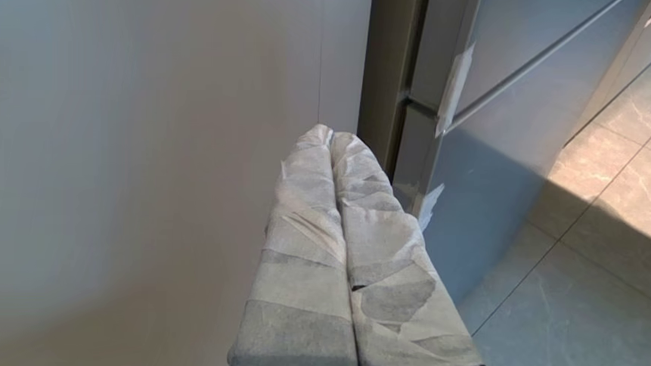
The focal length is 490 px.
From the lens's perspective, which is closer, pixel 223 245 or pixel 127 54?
pixel 127 54

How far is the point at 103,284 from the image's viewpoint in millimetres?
408

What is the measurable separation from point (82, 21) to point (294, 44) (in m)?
0.187

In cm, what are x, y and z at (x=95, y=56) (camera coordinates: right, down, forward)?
(-14.2, -7.8, 29.2)

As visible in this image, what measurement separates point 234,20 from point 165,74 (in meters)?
0.065

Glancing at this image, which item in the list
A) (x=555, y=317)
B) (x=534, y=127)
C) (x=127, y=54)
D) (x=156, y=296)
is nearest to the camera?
(x=127, y=54)

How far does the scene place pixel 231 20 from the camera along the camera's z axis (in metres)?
0.356

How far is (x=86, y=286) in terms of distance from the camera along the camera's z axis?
394 mm

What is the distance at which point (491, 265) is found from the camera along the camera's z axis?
1.299 m

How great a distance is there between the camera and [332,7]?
433 mm

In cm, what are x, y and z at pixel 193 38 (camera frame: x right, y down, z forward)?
(-9.4, -10.1, 34.0)

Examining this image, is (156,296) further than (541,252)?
No

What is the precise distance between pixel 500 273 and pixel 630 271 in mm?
353

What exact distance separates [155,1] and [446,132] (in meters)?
0.351

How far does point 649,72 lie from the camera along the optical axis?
203.0cm

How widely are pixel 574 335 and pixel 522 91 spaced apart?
0.859m

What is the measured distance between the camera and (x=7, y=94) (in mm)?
265

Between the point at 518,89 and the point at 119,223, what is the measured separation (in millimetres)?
512

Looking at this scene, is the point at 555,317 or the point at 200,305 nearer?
the point at 200,305

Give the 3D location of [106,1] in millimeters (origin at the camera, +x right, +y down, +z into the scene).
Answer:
(-129, -106, 279)

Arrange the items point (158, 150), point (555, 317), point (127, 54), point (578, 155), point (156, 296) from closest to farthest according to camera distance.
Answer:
1. point (127, 54)
2. point (158, 150)
3. point (156, 296)
4. point (555, 317)
5. point (578, 155)

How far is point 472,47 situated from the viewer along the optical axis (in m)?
0.477

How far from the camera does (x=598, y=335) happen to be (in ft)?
4.199
